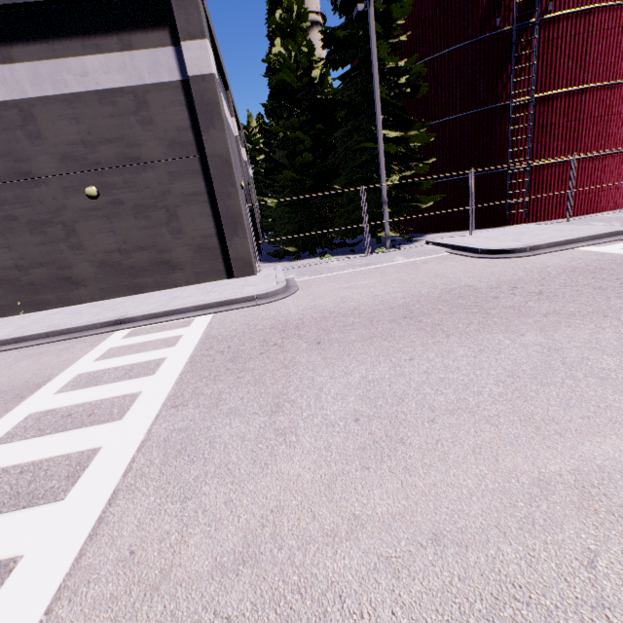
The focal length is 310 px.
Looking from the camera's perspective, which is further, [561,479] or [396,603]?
[561,479]

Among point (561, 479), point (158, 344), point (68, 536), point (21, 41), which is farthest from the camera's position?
point (21, 41)

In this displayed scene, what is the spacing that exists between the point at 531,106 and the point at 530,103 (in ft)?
0.47

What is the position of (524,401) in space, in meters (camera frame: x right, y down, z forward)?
(2.55, 1.08, 3.73)

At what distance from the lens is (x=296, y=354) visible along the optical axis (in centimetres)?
591

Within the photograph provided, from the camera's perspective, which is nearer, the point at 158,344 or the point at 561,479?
the point at 561,479

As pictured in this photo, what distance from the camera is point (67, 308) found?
12.8m

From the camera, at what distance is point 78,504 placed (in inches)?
128

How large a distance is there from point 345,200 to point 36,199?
519 inches

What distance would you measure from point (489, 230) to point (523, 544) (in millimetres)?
16641

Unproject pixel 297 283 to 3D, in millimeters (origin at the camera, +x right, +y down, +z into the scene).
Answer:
(-538, -1058, 11875)

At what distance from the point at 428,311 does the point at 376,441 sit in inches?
171

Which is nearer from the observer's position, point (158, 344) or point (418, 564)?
point (418, 564)

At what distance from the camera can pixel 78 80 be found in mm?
10984

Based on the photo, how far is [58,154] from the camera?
37.8 feet

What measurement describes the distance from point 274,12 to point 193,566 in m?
28.7

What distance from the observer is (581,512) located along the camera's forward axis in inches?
95.7

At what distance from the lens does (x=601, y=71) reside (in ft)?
48.6

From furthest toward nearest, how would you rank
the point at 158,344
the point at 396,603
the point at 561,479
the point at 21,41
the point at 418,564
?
the point at 21,41 > the point at 158,344 > the point at 561,479 > the point at 418,564 > the point at 396,603

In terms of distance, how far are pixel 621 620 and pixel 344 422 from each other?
251 cm

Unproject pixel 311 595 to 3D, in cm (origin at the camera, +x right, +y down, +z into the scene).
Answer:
(0, 198, 218)

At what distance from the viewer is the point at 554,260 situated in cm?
955

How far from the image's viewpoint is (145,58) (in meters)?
11.1
